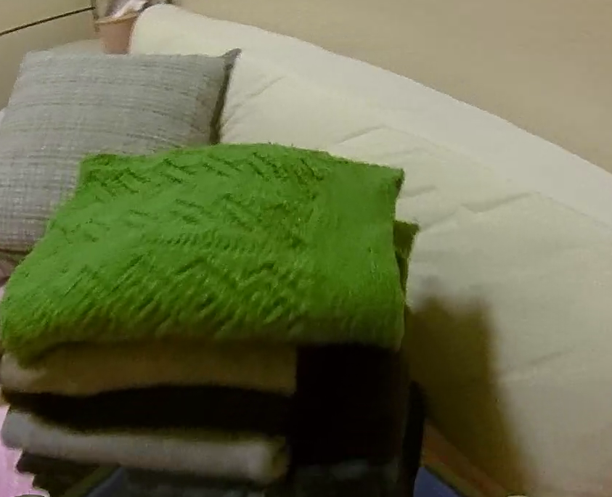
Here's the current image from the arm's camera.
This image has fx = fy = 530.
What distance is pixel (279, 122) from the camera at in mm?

848

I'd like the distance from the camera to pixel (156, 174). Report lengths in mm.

466

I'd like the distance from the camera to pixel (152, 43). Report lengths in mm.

1268

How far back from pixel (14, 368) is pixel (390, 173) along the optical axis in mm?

129

